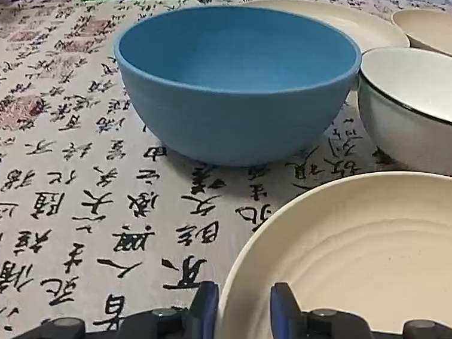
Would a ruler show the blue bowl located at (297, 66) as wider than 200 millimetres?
no
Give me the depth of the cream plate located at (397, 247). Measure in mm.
around 207 millimetres
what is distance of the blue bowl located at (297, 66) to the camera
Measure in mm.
around 314 millimetres
